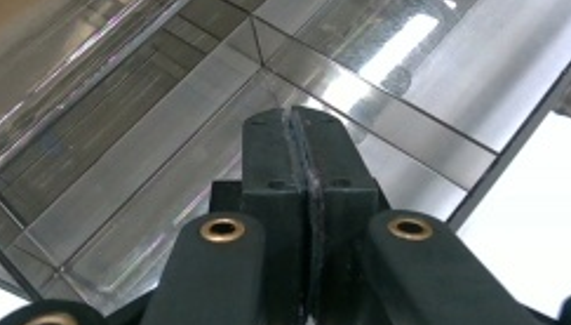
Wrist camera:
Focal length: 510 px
(1) Please estimate how far point [318, 140] lies from point [243, 295]. (Unit: cm) Just the number.
Solution: 4.8
(2) I want to know how far point [433, 156] is from the camera. (Unit: cm) Just the number.
Solution: 19.4
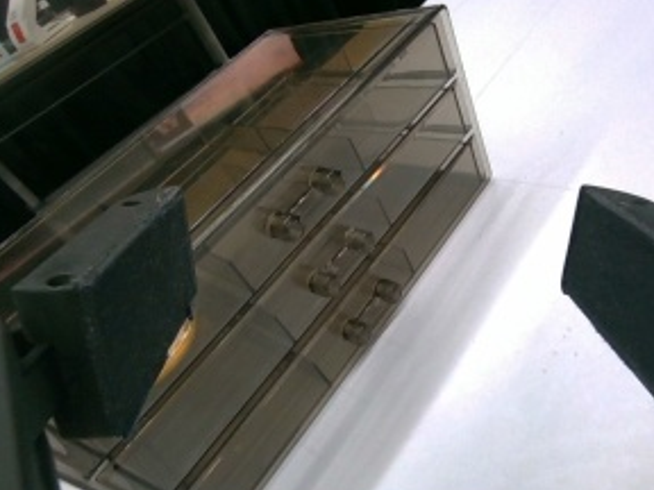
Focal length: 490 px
(3) Please estimate how far the drawer fronts seen at [248, 350] lies from point [484, 7]. (Unit: cm) Just the number.
Solution: 40.4
(4) I want to know how far the drawer fronts seen at [248, 350] is from the camera. (Unit: cm) Just the number.
Solution: 19.1
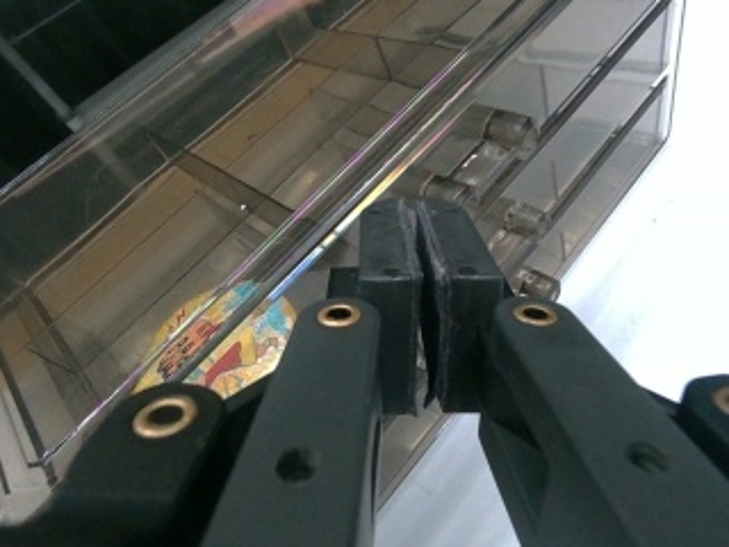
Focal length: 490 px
(5) Please estimate how far point [693, 110] lies from point [361, 190]. (Unit: cm) Just the number.
Solution: 19.7
(6) I want to know how far point [76, 142] is from the camera. (Unit: cm) Just the number.
Solution: 17.9
